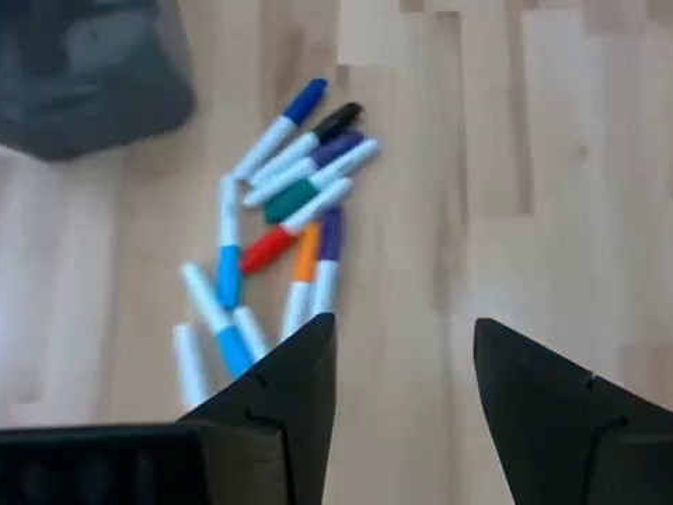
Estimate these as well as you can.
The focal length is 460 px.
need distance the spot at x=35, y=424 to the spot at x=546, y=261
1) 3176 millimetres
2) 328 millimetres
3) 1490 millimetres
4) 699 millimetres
2
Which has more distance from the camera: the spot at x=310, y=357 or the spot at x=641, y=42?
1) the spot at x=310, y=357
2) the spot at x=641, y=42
2
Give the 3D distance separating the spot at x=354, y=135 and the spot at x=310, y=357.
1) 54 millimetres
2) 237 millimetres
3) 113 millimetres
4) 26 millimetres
2
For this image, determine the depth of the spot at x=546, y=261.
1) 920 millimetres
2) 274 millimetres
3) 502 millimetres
2
